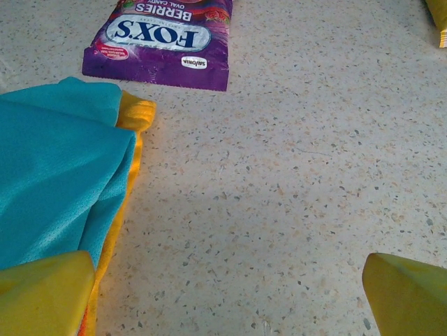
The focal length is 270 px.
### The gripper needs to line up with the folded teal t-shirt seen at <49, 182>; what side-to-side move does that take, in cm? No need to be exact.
Approximately 8cm left.

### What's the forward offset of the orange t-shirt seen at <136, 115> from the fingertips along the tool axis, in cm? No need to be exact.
13cm or so.

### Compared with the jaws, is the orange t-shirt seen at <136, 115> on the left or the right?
Confirmed: left.

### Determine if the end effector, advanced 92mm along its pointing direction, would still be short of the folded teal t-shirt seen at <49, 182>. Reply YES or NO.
NO.

